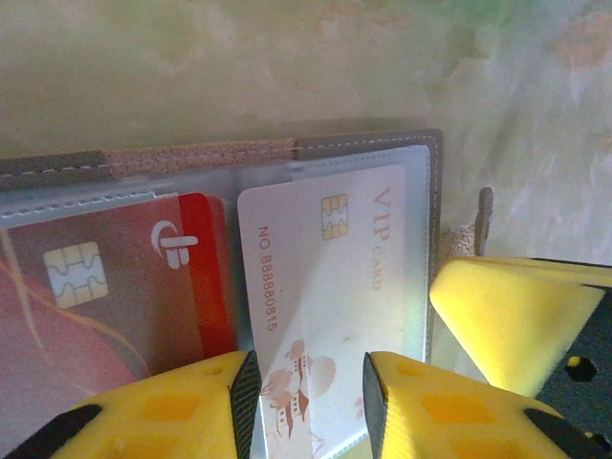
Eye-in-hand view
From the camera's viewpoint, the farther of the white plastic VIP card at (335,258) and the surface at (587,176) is the surface at (587,176).
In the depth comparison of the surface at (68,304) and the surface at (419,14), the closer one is the surface at (68,304).
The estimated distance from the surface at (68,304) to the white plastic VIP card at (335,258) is 0.062m.
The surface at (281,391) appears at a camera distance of 0.100m.
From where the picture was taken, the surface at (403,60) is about 0.119m away.
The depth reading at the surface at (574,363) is 0.086m.
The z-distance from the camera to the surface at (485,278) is 0.102m.
